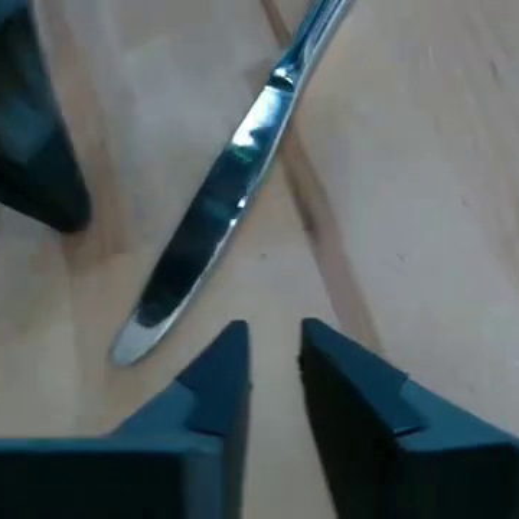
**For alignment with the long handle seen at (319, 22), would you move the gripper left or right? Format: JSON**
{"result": "right"}

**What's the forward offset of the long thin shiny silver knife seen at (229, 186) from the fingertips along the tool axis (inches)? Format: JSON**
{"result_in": 2.2}

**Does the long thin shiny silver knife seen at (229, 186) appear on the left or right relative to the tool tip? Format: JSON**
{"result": "left"}

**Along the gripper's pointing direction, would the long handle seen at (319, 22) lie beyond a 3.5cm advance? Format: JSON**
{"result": true}

